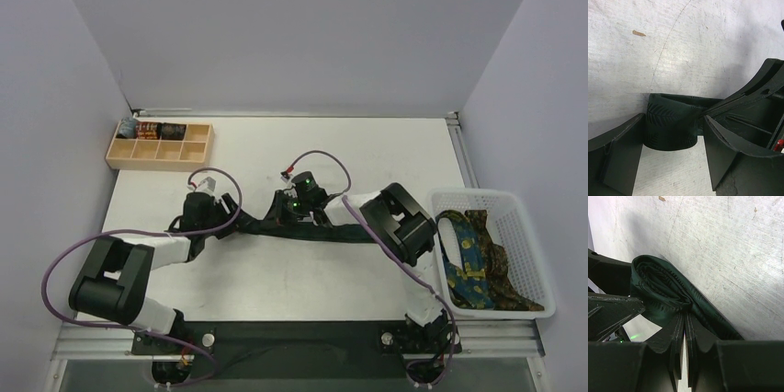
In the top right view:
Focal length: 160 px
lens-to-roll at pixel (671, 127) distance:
5.4 inches
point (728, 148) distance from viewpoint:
2.9 inches
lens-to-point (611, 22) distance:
4.8 inches
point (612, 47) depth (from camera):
4.9 inches
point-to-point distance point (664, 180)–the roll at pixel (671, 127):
3.3 inches
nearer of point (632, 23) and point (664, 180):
point (632, 23)
